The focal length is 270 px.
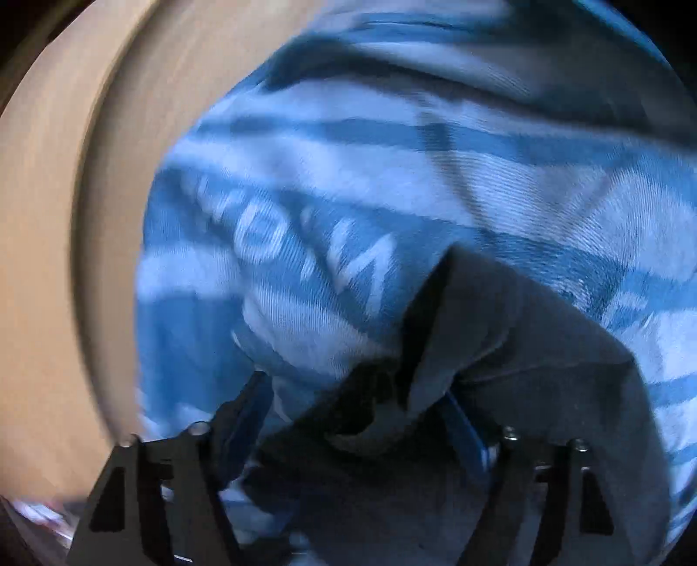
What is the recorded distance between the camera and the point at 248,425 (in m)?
0.082

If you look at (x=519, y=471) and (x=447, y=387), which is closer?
(x=519, y=471)

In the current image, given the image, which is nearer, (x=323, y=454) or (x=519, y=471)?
(x=519, y=471)

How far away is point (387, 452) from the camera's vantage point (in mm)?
104

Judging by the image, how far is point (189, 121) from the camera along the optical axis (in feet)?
0.567

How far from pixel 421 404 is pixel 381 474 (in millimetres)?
45

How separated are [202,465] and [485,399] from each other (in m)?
0.099

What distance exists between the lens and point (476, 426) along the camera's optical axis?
0.073m

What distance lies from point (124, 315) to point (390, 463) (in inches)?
10.46

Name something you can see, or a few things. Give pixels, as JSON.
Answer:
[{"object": "dark garment", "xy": [545, 348]}, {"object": "blue-and-white striped cloth", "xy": [436, 183]}, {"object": "pale wooden worktop", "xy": [52, 261]}]

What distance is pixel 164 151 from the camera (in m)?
0.171

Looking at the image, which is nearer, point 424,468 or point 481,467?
point 481,467

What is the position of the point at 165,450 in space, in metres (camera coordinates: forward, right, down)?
(0.061, -0.060, 0.049)

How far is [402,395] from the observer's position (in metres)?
0.099

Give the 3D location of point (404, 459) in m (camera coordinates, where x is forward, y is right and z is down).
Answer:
(0.103, 0.024, 0.072)

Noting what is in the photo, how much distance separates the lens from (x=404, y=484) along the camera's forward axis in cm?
10.4

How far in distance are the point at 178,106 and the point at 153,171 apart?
0.214 feet

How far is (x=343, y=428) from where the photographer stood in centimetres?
10.8
